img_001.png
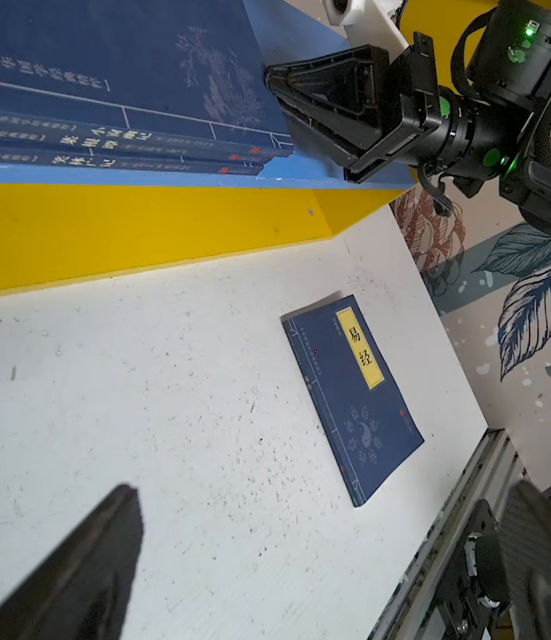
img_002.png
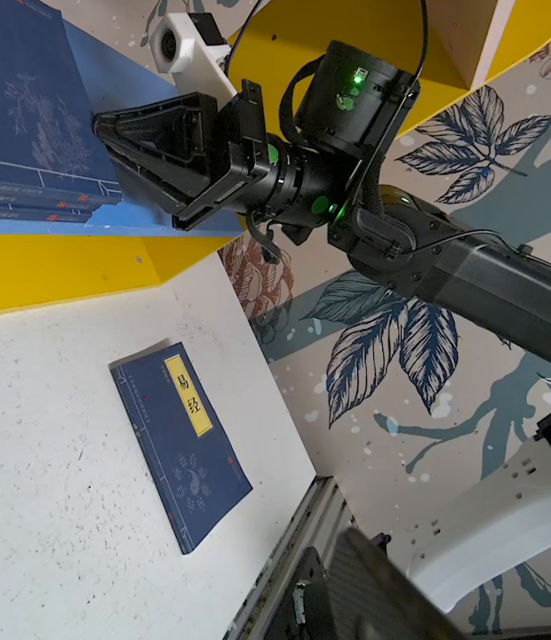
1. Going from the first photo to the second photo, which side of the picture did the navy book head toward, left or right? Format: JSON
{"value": "left"}
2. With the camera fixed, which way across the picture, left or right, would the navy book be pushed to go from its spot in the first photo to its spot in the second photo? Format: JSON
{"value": "left"}
